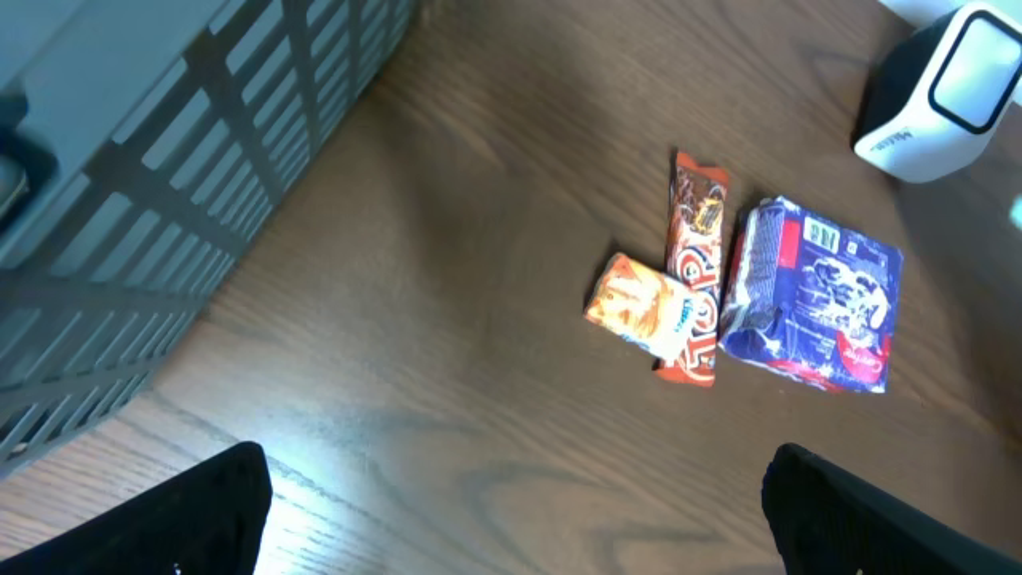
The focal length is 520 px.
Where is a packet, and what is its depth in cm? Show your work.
Position in the image: (697, 182)
Endpoints: (667, 267), (721, 271)
Size in the image = √((721 − 667)² + (271 − 267)²) = 54 px
Physical size ≈ 4.2 cm
Distance from the camera = focal length × physical size / size in the image = 520 × 4.2 / 54 = 40.4 cm
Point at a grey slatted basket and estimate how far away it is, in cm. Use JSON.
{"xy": [176, 192], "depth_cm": 18.3}
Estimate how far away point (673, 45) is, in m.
0.439
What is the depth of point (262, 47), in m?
0.175
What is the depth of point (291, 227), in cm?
34.5
